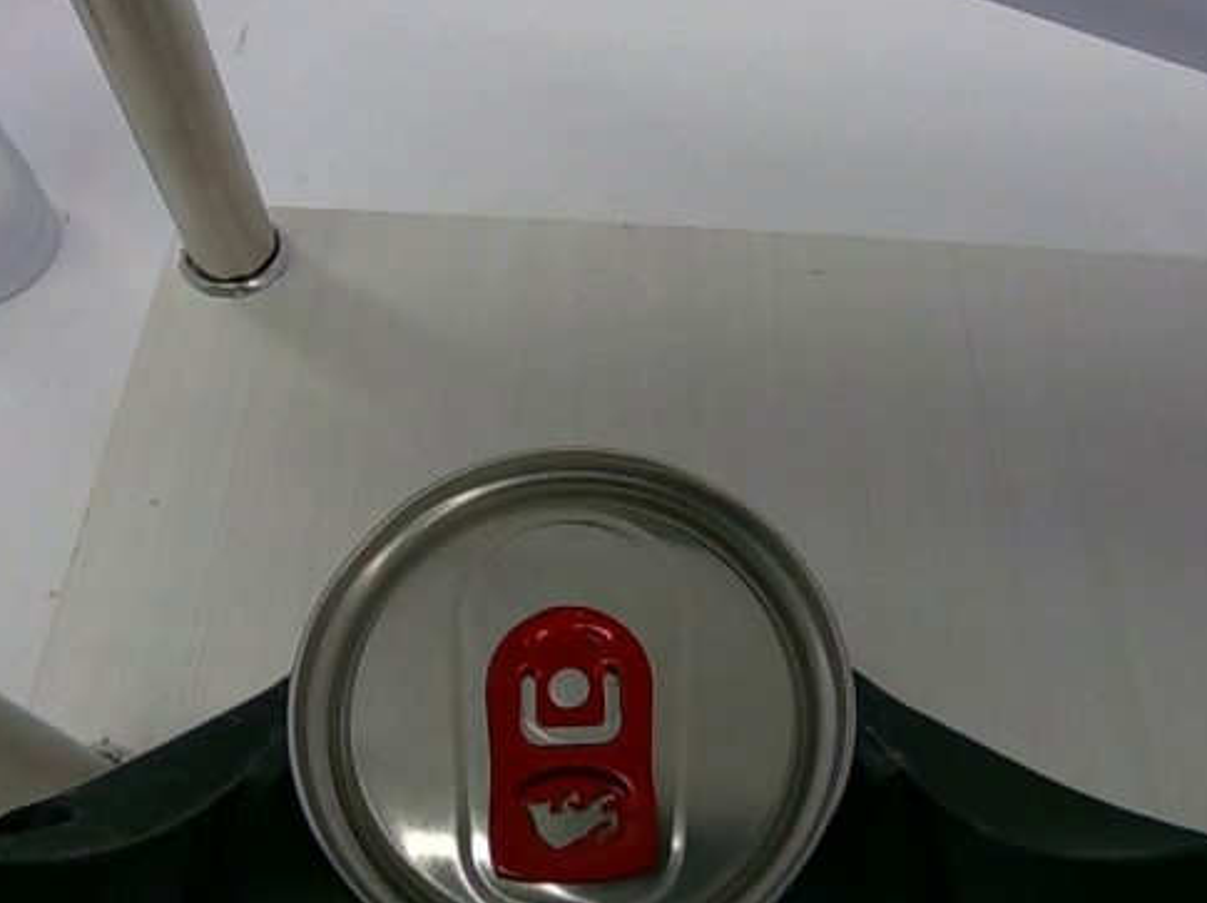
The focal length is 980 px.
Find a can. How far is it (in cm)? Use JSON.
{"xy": [389, 657], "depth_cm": 9.1}
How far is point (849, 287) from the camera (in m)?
0.28
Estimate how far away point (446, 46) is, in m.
0.42
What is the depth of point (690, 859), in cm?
8.2
